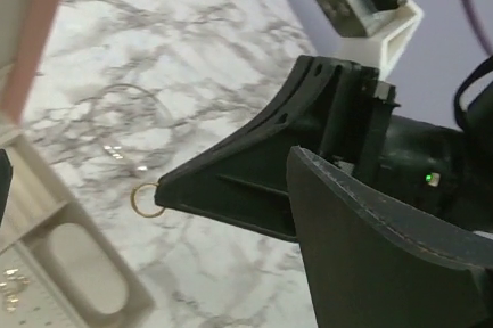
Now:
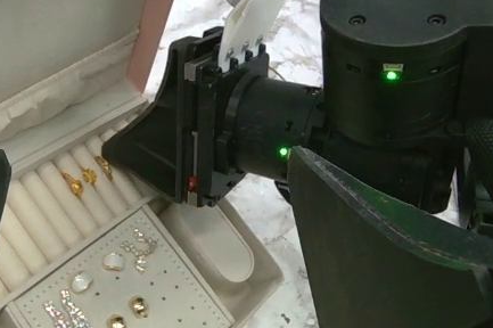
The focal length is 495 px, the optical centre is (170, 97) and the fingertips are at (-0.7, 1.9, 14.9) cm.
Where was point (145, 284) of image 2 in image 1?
[15, 323]
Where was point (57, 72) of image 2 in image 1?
out of view
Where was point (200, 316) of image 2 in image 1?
out of view
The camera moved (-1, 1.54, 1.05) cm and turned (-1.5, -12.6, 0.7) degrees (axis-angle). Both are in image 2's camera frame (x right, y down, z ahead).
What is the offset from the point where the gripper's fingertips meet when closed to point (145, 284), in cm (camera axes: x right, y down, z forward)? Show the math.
Match in image 1: (15, 323)
Lens distortion: small, but the point shifts too little to triangulate reliably
Estimated depth ≈ 31.3 cm
Right of the camera = (x - centre x) × depth / focal length = (145 - 170) × 31.3 / 495 = -1.6 cm
Down from the camera = (y - centre y) × depth / focal length = (284 - 97) × 31.3 / 495 = 11.8 cm
From the fingertips = (right, down, depth) - fingertips = (-1.6, 11.8, 31.3) - (-0.7, 1.9, 14.9) = (-0.9, 9.9, 16.4) cm
If I closed now, would that point be between the fingertips? no
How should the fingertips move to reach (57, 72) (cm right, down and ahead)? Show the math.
Match in image 1: out of view, so can't triangulate
Estimated depth ≈ 31.0 cm
Right of the camera = (x - centre x) × depth / focal length = (57 - 170) × 31.0 / 495 = -7.1 cm
Down from the camera = (y - centre y) × depth / focal length = (72 - 97) × 31.0 / 495 = -1.6 cm
From the fingertips = (right, down, depth) - fingertips = (-7.1, -1.6, 31.0) - (-0.7, 1.9, 14.9) = (-6.4, -3.5, 16.1) cm
If I closed now, would that point be between the fingertips? no
